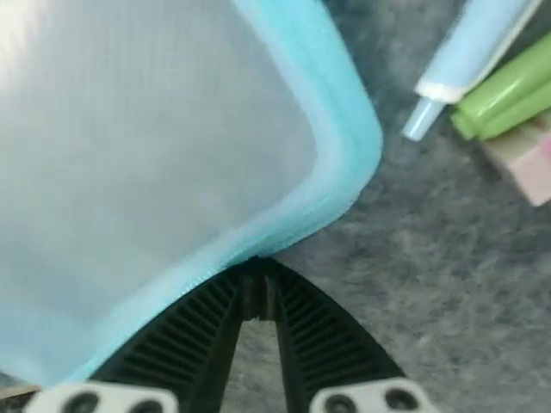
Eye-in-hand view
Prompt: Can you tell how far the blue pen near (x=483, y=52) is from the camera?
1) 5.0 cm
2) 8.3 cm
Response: 2) 8.3 cm

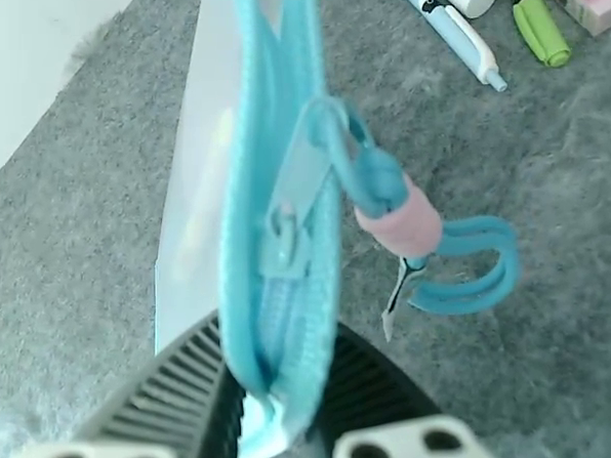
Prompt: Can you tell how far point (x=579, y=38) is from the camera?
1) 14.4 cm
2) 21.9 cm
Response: 2) 21.9 cm

